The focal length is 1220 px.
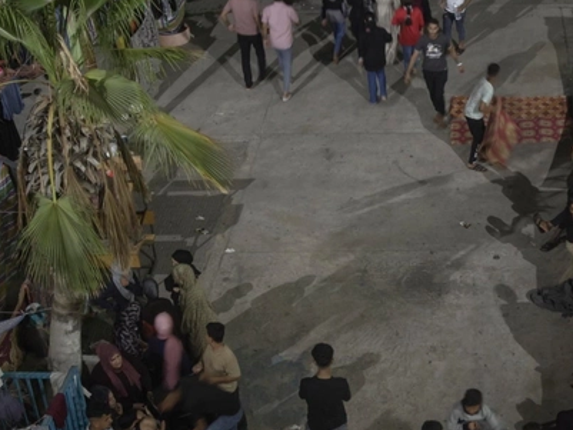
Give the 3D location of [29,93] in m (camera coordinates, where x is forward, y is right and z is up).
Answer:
(16.05, -3.26, 1.53)

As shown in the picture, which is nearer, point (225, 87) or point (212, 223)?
point (212, 223)

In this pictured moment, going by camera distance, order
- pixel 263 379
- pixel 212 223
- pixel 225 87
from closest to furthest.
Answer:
pixel 263 379 → pixel 212 223 → pixel 225 87

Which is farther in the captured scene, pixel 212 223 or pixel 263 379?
pixel 212 223

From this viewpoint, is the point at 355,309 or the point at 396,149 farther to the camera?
the point at 396,149

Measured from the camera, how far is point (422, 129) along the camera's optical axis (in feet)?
51.8

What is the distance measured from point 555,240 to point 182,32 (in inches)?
300

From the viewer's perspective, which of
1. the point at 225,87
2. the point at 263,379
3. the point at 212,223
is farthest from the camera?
the point at 225,87

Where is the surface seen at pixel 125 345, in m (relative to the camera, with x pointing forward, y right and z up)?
(11.10, -1.45, -1.18)

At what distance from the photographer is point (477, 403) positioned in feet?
30.4

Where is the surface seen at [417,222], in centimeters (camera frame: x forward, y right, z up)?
(1393, 152, -8)

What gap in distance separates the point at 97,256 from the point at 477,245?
497cm

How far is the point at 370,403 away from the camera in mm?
11313

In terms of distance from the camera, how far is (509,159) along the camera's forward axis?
14932 millimetres

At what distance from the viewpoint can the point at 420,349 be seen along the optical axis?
469 inches

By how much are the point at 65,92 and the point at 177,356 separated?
2.38 m

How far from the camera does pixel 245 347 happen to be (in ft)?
40.1

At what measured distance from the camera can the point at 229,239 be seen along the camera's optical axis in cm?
1396

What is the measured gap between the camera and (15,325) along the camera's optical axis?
1097 centimetres

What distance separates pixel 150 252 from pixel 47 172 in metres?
3.74

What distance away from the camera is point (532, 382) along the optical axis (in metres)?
11.3

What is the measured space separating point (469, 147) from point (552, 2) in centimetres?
482

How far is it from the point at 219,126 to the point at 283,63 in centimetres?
122
